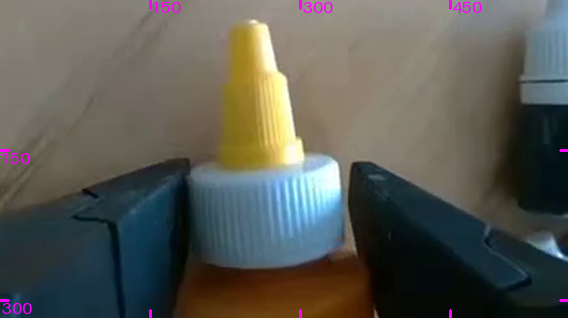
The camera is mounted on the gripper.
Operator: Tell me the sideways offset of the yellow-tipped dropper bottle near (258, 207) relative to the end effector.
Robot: left: 0.5 cm
